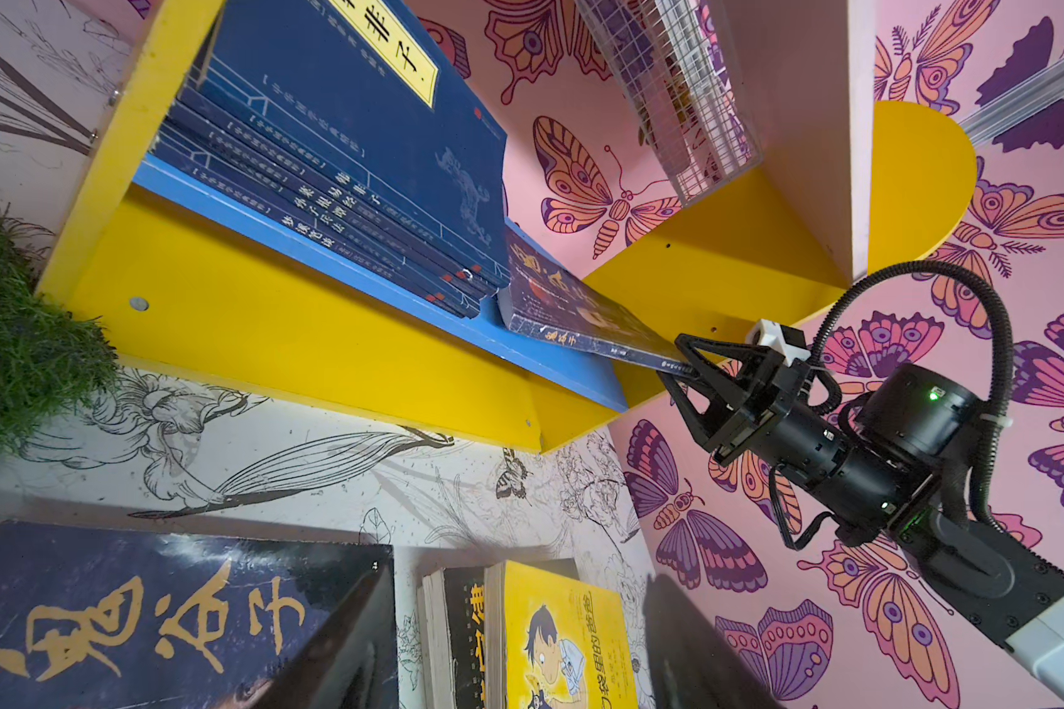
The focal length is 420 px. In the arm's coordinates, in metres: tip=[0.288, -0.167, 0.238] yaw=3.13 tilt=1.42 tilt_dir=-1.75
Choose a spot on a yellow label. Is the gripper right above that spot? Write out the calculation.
Yellow label: pixel (408, 60)
Spot straight below the gripper: below the picture
Offset right in the picture ≈ -0.090 m
Offset up in the picture ≈ 0.265 m
Picture right, in the arm's axes = (cos(yaw), sin(yaw)) = (cos(3.13), sin(3.13)) = (-1.000, 0.012)
Picture up, in the arm's axes = (-sin(yaw), cos(yaw)) = (-0.012, -1.000)
Move = offset right * picture right + offset up * picture up = -0.090 * (-1.000, 0.012) + 0.265 * (-0.012, -1.000) = (0.087, -0.266) m
New position = tip + move = (0.288, -0.167) + (0.087, -0.266) = (0.375, -0.433) m
Length of the move = sqrt(0.087^2 + (-0.266)^2) = 0.280 m
Lined up (within 0.02 m)? 0.280 >= 0.02, so no
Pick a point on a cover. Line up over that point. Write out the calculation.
Cover: pixel (550, 306)
Spot straight below the gripper: below the picture
Offset right in the picture ≈ 0.092 m
Offset up in the picture ≈ 0.255 m
Picture right, in the arm's axes = (cos(yaw), sin(yaw)) = (cos(3.13), sin(3.13)) = (-1.000, 0.012)
Picture up, in the arm's axes = (-sin(yaw), cos(yaw)) = (-0.012, -1.000)
Move = offset right * picture right + offset up * picture up = 0.092 * (-1.000, 0.012) + 0.255 * (-0.012, -1.000) = (-0.095, -0.254) m
New position = tip + move = (0.288, -0.167) + (-0.095, -0.254) = (0.193, -0.421) m
Length of the move = sqrt((-0.095)^2 + (-0.254)^2) = 0.271 m
Lined up before moving (within 0.02 m)? 0.271 >= 0.02, so no
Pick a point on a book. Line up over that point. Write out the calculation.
Book: pixel (559, 657)
Spot straight below the gripper: below the picture
Offset right in the picture ≈ 0.274 m
Offset up in the picture ≈ 0.088 m
Picture right, in the arm's axes = (cos(yaw), sin(yaw)) = (cos(3.13), sin(3.13)) = (-1.000, 0.012)
Picture up, in the arm's axes = (-sin(yaw), cos(yaw)) = (-0.012, -1.000)
Move = offset right * picture right + offset up * picture up = 0.274 * (-1.000, 0.012) + 0.088 * (-0.012, -1.000) = (-0.275, -0.085) m
New position = tip + move = (0.288, -0.167) + (-0.275, -0.085) = (0.013, -0.252) m
Length of the move = sqrt((-0.275)^2 + (-0.085)^2) = 0.288 m
Lined up before moving (within 0.02 m)? 0.288 >= 0.02, so no
